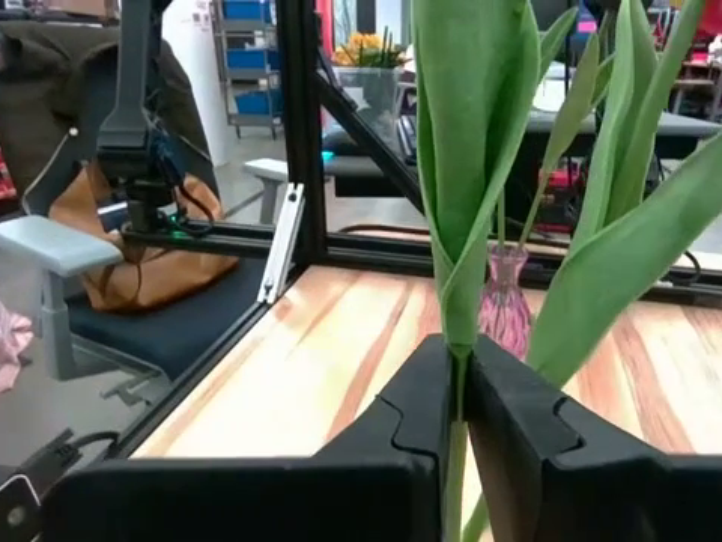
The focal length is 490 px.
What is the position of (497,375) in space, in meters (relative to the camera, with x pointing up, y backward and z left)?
(-0.018, -0.080, -0.023)

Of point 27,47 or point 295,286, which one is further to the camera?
point 27,47

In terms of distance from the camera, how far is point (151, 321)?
41.95 inches

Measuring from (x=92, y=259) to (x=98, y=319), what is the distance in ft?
0.983

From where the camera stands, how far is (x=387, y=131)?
3.509 feet

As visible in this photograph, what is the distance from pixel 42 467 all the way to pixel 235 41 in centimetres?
543.5

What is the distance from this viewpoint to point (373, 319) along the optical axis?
0.525 meters

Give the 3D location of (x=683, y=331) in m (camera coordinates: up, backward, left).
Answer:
(-0.065, -0.481, -0.342)

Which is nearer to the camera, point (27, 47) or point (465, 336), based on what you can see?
point (465, 336)

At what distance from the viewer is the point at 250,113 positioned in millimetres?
5303

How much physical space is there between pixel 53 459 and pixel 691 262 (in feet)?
2.275

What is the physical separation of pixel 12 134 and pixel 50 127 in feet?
0.223

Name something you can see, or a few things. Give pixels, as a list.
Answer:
- long leaves [473, 166]

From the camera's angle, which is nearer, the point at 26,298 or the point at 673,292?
the point at 673,292

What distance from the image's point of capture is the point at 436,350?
0.094m

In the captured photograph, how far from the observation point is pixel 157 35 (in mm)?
696

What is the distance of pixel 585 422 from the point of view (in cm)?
6.4

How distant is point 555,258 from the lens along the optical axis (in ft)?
1.978
